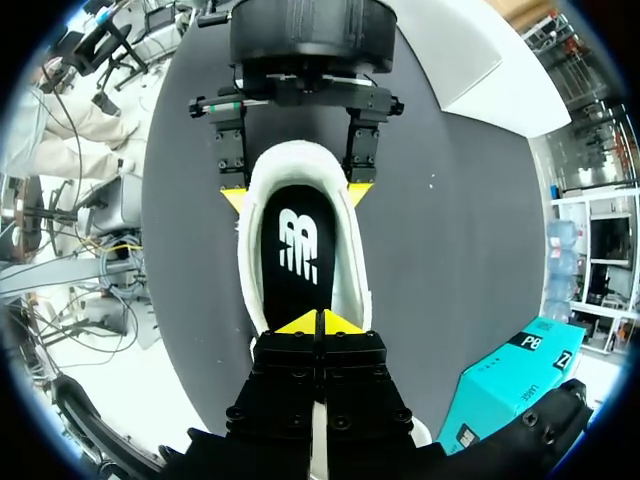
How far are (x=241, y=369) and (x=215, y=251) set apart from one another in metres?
0.138

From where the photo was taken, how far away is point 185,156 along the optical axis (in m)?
0.192

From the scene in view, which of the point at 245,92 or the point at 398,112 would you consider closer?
the point at 245,92

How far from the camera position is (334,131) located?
211 mm

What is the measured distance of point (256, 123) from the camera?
0.201 metres

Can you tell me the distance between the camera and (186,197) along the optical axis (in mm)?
192

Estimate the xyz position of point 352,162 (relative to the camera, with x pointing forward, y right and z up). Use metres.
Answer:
(0.150, 0.024, 0.054)

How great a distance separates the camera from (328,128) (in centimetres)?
21.0

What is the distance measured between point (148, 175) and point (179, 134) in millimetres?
63

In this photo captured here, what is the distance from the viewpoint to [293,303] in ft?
0.539

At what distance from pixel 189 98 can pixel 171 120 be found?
3.7 centimetres

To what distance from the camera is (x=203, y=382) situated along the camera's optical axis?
0.189 m

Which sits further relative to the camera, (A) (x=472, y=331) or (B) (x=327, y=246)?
(A) (x=472, y=331)

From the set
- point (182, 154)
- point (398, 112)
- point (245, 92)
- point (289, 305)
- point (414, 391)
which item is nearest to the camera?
point (245, 92)

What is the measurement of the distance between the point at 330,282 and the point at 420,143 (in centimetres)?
19.8

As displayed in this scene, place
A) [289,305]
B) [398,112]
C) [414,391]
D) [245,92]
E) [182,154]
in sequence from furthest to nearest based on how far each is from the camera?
[414,391] → [182,154] → [289,305] → [398,112] → [245,92]

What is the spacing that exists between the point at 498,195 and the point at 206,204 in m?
0.399

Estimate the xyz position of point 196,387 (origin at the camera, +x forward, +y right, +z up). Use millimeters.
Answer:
(188, -162, -199)

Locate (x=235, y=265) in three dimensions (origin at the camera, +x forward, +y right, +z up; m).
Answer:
(0.197, -0.084, -0.030)

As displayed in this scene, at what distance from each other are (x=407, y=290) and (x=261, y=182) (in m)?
0.192

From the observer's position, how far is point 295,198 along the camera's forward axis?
0.162 metres

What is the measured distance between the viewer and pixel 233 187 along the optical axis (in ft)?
0.467

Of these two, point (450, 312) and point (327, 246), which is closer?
point (327, 246)
